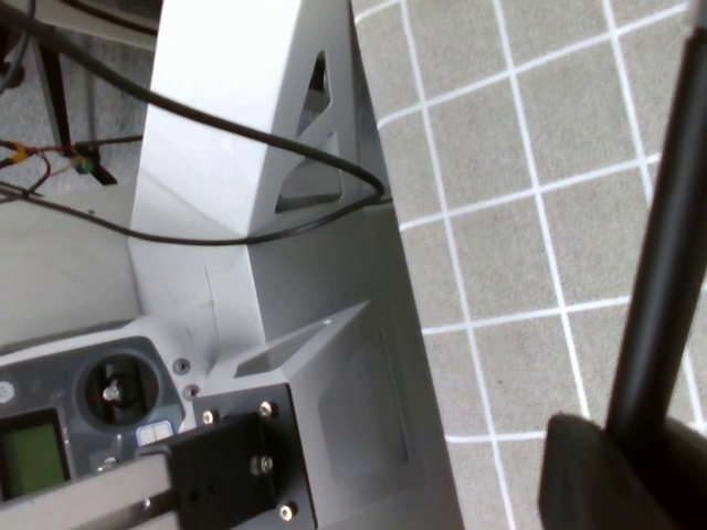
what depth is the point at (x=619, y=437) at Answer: I'd estimate 9.9 cm.
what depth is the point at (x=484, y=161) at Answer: I'd estimate 31.4 cm.
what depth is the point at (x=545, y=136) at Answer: I'd estimate 30.0 cm.
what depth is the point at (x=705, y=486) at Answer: I'd estimate 8.9 cm.
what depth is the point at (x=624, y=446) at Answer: I'd estimate 9.7 cm.
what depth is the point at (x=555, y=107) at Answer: I'd estimate 29.9 cm.
